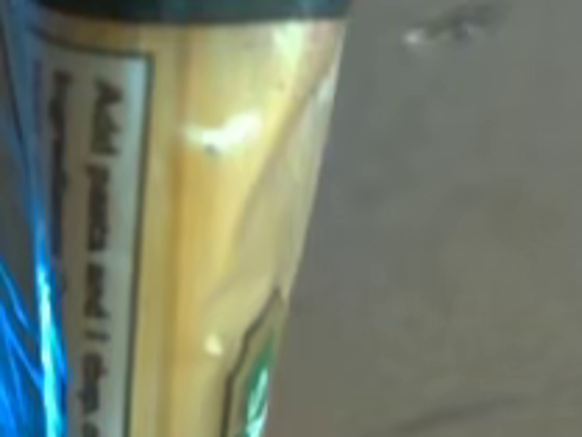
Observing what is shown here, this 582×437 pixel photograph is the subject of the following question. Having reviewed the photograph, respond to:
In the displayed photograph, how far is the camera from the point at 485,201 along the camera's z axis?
9.47 inches

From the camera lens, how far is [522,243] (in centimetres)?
24.4

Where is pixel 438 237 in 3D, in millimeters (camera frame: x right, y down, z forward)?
(37, 5, 246)

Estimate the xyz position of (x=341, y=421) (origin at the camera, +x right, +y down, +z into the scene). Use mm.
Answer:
(14, 60, 273)

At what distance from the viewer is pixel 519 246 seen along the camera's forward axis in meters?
0.24

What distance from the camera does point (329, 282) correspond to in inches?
10.00

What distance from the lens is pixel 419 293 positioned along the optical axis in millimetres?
253

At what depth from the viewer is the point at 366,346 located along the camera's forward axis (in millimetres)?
261

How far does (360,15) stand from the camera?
224mm

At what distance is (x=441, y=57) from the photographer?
0.744ft

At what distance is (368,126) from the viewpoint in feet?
0.77

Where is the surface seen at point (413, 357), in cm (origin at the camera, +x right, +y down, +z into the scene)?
(3.3, 3.9, 26.1)
